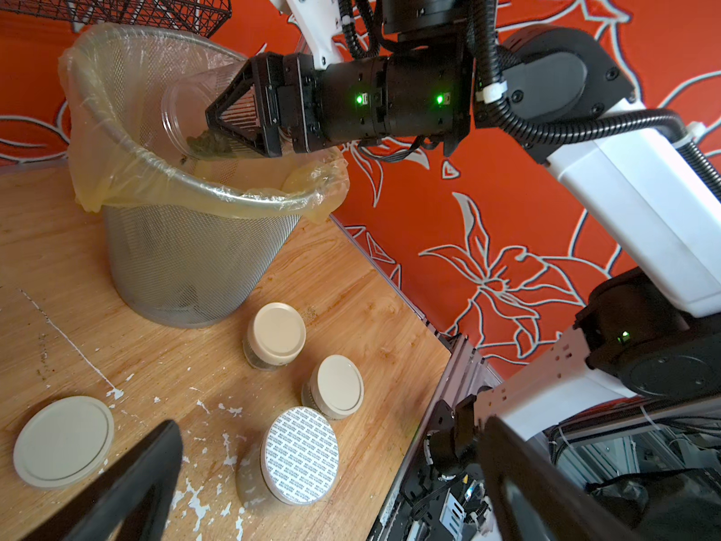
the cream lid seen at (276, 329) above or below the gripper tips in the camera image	above
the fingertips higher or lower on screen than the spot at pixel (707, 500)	higher
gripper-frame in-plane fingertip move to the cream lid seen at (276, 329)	left by 73 mm / down by 188 mm
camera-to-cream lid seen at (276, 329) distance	433 mm
